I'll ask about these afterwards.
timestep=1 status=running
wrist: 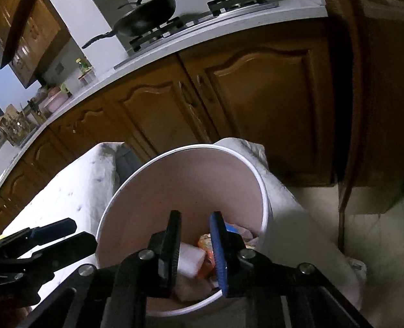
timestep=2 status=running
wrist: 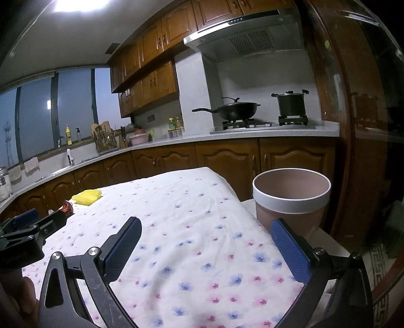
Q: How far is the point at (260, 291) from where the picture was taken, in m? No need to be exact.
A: 0.13
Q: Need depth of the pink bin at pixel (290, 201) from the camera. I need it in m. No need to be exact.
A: 0.26
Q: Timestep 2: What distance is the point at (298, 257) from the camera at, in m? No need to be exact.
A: 0.07
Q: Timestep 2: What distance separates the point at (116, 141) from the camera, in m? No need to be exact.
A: 1.85
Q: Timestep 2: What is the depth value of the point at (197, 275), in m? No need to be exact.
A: 0.17
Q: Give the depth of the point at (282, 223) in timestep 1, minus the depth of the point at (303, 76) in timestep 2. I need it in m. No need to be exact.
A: -0.57
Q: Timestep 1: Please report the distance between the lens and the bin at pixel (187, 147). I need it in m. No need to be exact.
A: 0.26
